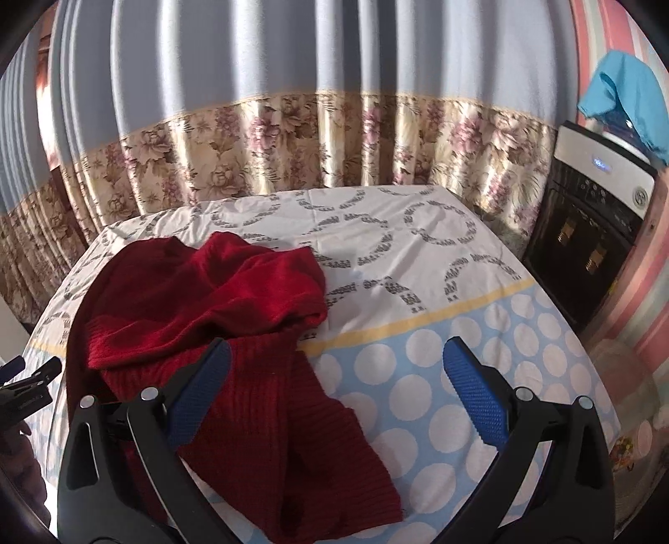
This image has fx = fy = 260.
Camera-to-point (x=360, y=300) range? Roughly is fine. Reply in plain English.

Its depth is about 34 centimeters.

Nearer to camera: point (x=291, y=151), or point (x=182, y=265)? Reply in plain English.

Point (x=182, y=265) is in front.

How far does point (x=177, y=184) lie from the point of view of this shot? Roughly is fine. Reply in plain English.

Maybe 77 centimeters.

